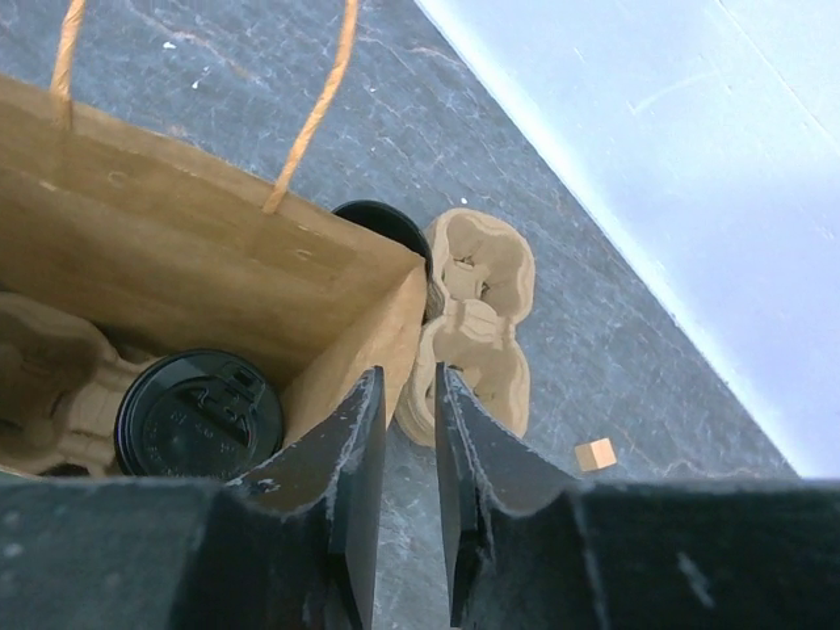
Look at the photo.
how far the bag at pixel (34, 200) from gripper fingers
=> 0.206 meters
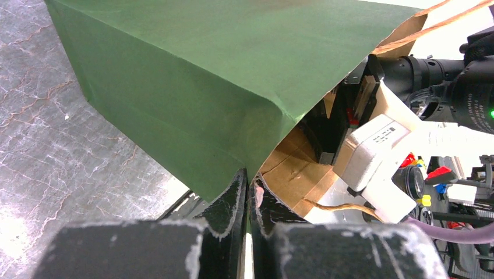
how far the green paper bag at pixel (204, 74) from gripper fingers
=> 0.061 meters
